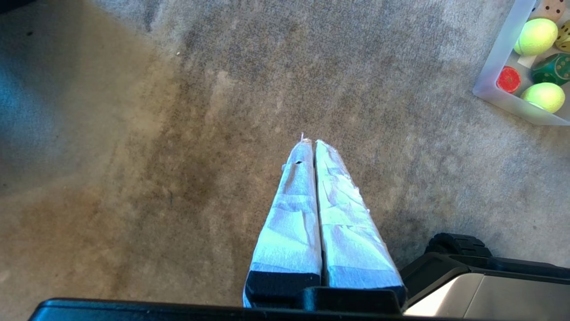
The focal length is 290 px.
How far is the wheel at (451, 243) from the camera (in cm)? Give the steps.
Actual size ≈ 10.0 cm
Opposite edges: (429, 242), (485, 246)
Size in the image = √((485 - 429)² + (246 - 242)²) = 56 px
Distance = focal length · actual size / size in the image = 290 · 10.0 / 56 = 51.8 cm
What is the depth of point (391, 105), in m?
0.575
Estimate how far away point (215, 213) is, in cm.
57.4
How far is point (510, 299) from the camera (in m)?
0.343
